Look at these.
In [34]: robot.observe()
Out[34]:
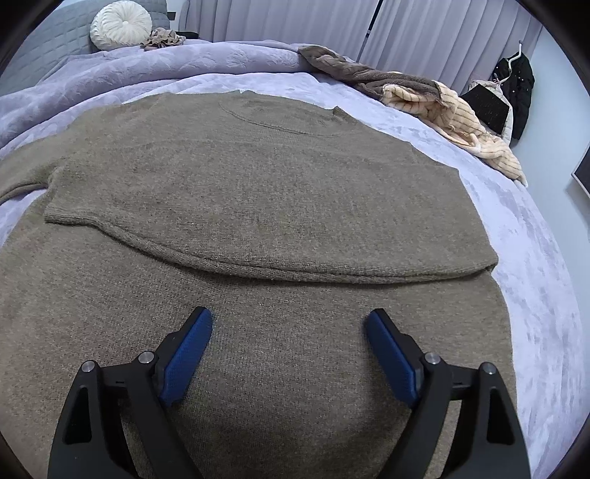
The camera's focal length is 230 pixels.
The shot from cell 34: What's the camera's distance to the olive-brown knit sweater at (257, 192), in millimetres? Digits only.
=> 140
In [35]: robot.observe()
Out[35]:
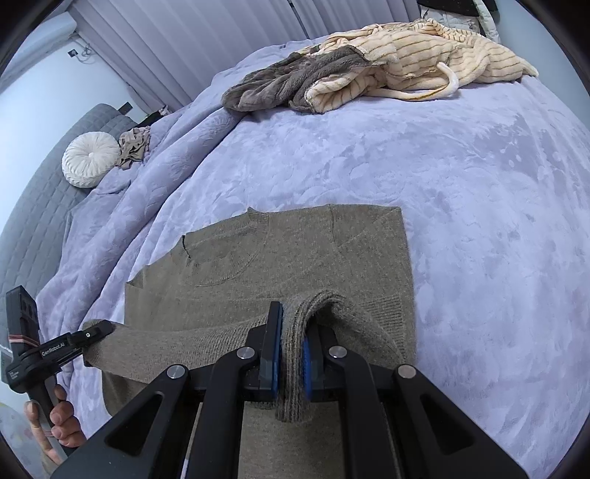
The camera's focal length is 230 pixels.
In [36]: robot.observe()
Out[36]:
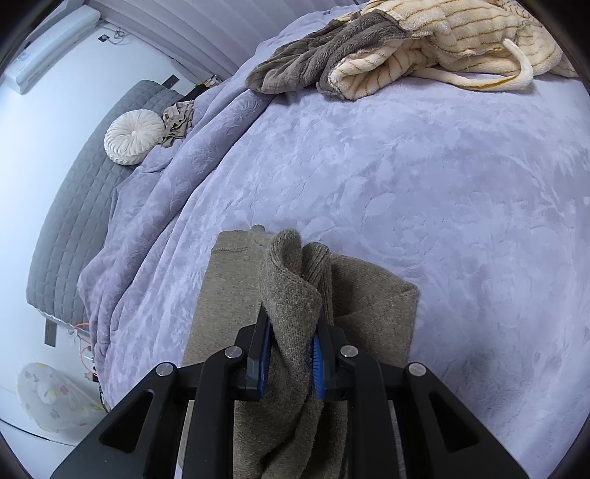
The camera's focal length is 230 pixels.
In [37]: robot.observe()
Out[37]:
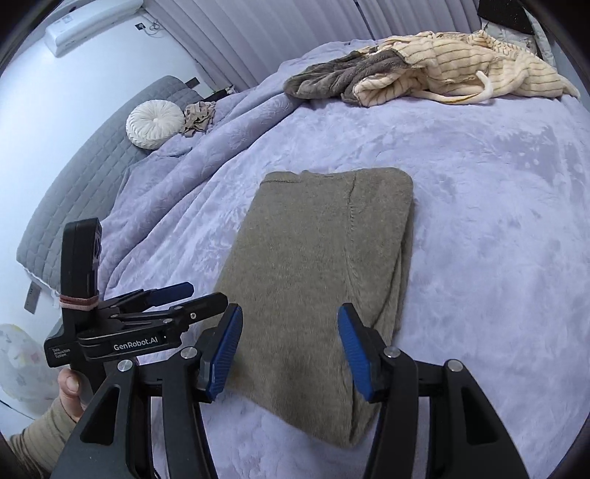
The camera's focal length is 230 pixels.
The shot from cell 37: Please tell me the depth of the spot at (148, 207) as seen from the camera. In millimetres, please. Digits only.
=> 526
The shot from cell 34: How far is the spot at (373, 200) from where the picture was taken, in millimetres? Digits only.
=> 160
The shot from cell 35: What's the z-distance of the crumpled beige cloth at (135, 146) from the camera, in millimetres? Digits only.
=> 820
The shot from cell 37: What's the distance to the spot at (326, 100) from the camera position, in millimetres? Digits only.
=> 479
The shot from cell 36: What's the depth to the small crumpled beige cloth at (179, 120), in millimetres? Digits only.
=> 869
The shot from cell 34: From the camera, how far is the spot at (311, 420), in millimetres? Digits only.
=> 73
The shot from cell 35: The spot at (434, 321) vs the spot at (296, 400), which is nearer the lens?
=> spot at (296, 400)
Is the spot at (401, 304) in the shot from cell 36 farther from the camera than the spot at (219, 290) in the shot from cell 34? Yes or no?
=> yes
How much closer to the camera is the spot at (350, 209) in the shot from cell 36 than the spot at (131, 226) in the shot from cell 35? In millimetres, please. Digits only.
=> 223
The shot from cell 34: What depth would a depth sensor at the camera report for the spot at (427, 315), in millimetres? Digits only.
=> 112
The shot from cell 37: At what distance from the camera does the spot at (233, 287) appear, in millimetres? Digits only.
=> 262
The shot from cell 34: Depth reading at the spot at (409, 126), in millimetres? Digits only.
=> 301
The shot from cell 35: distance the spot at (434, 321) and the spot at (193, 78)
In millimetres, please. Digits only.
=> 1953
